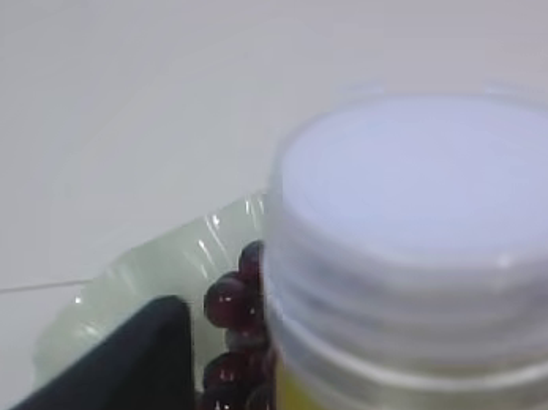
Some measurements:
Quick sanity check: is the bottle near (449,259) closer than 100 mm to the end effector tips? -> Yes.
